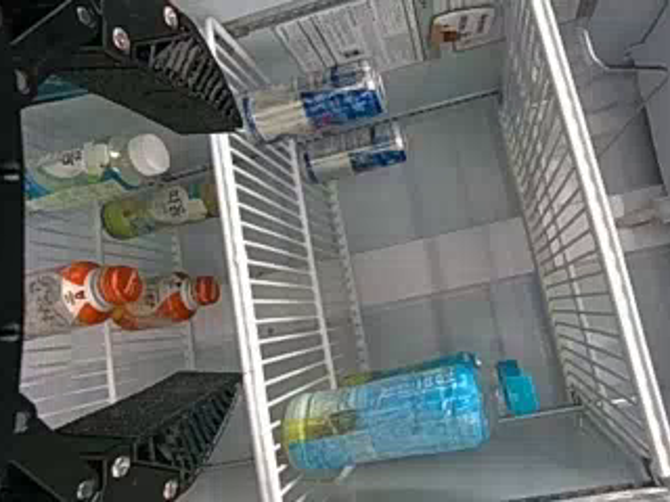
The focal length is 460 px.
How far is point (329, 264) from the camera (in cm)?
67.0
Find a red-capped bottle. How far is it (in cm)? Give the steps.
Pixel: (176, 293)
Endpoints: (160, 276), (171, 325)
Apparent size = √((171 − 160)² + (325 − 276)²) = 50 px
Actual size ≈ 6.5 cm
Depth = focal length × actual size / apparent size = 460 × 6.5 / 50 = 59.8 cm
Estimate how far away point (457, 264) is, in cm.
67.0
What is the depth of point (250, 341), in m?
0.353
